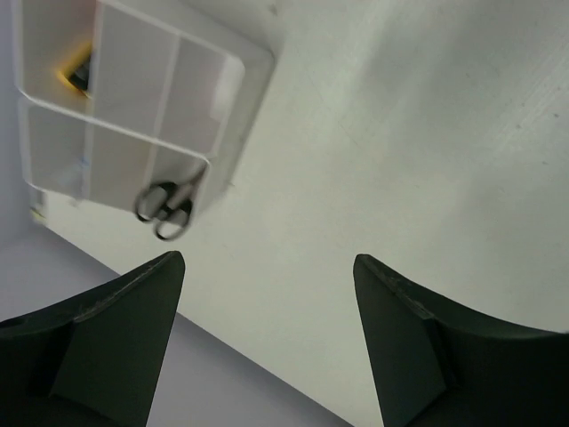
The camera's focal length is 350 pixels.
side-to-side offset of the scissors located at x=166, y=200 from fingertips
Left by 111 mm.
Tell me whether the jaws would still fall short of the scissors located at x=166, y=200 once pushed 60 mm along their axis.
Yep.
